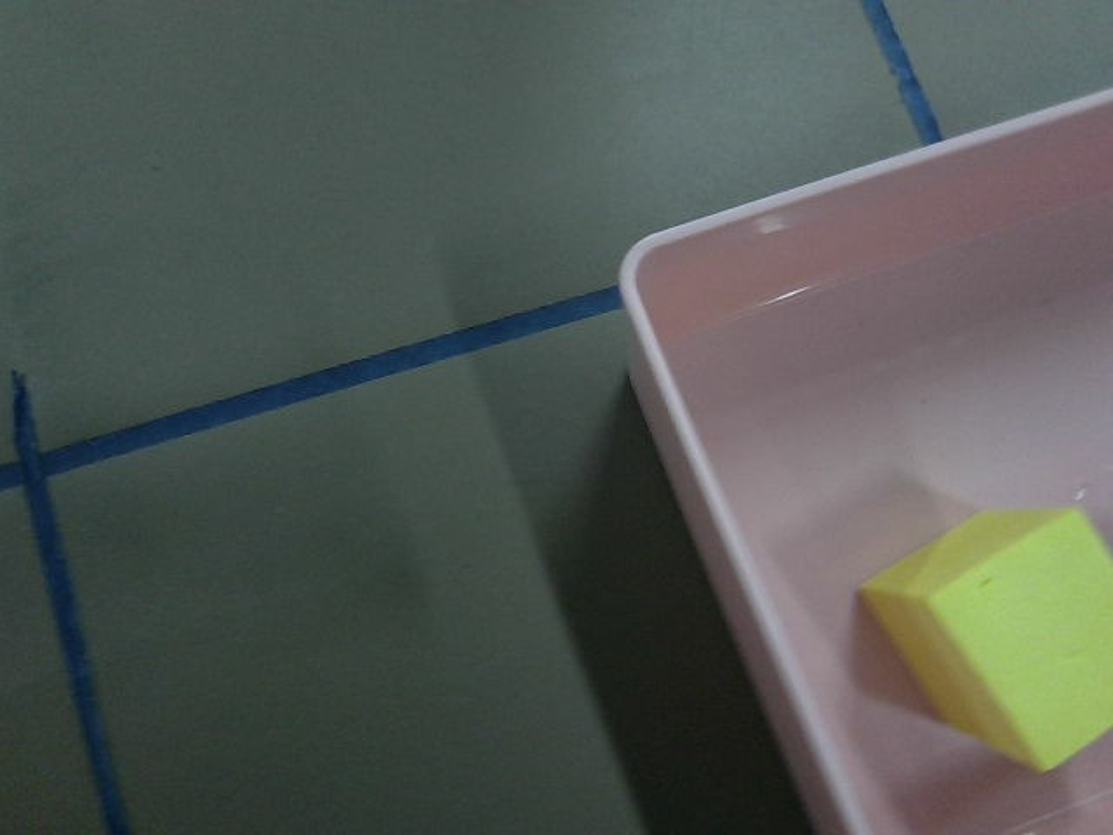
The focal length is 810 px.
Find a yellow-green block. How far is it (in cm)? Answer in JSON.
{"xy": [995, 613], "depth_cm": 25.7}
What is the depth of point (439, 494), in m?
0.324
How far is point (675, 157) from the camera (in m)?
0.346
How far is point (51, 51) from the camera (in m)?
0.353
